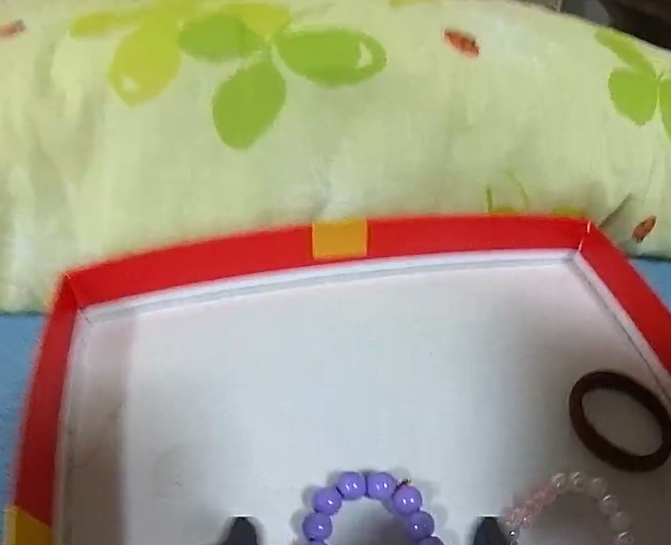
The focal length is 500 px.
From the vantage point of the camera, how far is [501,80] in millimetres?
219

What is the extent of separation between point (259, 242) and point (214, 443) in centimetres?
9.2

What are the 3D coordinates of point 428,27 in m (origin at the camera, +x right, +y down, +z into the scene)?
(0.042, -0.124, 0.223)

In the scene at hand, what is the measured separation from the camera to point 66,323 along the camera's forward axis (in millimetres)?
191

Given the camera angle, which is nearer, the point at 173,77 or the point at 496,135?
the point at 173,77

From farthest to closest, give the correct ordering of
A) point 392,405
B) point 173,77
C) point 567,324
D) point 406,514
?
point 567,324 → point 173,77 → point 392,405 → point 406,514

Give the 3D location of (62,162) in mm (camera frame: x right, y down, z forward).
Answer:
(-118, -55, 195)

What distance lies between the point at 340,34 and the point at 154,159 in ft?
0.316

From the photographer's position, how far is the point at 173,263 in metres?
0.214

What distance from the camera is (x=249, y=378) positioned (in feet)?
0.612

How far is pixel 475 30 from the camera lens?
0.755ft

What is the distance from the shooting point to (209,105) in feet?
0.665

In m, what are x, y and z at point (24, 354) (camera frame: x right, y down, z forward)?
(-0.147, 0.030, 0.201)

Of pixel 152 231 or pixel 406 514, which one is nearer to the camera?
pixel 406 514

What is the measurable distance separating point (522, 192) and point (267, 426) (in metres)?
0.164

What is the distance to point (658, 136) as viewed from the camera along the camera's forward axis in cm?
23.6

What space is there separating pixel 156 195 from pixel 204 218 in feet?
0.078

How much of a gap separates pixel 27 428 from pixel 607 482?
211 millimetres

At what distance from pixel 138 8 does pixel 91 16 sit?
0.086 ft

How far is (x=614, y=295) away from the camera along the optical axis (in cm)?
23.1

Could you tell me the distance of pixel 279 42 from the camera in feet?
0.669

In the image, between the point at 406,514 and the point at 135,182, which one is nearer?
the point at 406,514

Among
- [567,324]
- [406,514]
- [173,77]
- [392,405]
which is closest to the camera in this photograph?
[406,514]
